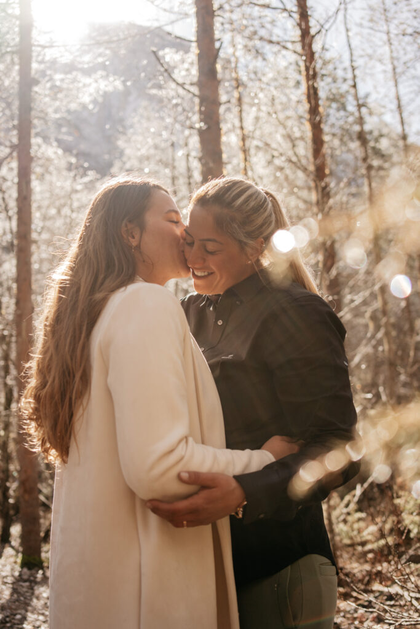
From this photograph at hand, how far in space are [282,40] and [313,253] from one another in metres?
3.03

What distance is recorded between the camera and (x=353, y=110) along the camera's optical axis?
12.5 m

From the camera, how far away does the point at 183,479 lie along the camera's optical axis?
141 cm

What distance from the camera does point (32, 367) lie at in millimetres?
1940

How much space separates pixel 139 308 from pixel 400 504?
4.99m

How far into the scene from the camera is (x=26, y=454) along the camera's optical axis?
25.6 feet

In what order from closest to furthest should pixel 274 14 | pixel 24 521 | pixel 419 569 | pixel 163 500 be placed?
pixel 163 500
pixel 419 569
pixel 274 14
pixel 24 521

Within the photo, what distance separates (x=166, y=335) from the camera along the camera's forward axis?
59.1 inches

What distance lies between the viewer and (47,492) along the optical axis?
10.5 m

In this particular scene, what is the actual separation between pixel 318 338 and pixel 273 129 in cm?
1220

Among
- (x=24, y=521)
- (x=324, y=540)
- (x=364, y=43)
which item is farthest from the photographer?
(x=364, y=43)

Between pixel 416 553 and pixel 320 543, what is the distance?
2.85 m

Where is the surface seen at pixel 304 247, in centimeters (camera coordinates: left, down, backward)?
(-119, -84, -666)

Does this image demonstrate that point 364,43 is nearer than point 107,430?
No

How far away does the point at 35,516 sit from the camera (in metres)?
7.80

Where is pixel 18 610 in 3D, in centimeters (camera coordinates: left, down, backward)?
(211, 328, -583)

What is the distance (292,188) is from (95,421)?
8478mm

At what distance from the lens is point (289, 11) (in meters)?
4.52

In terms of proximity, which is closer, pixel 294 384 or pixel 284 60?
pixel 294 384

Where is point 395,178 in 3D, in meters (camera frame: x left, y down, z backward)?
(-4.35, -3.20, -12.39)

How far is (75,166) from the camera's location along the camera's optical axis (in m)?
16.7

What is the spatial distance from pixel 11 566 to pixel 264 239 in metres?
7.65
